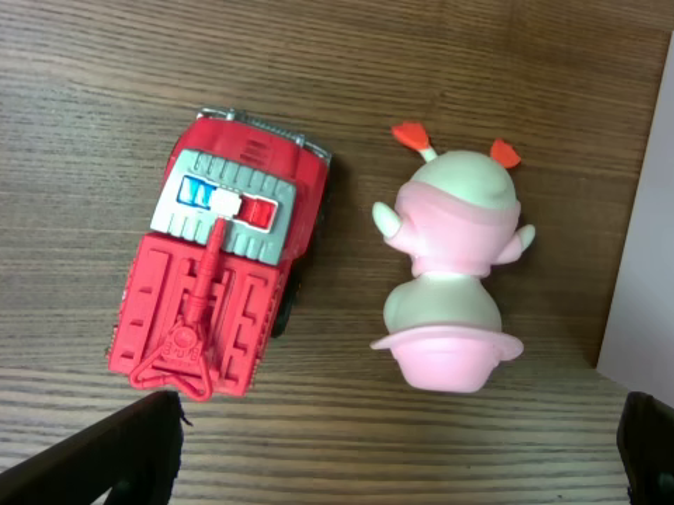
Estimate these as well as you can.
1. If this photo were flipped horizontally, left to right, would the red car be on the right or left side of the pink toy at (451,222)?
Right.
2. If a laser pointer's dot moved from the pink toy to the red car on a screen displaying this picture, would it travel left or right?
Left.
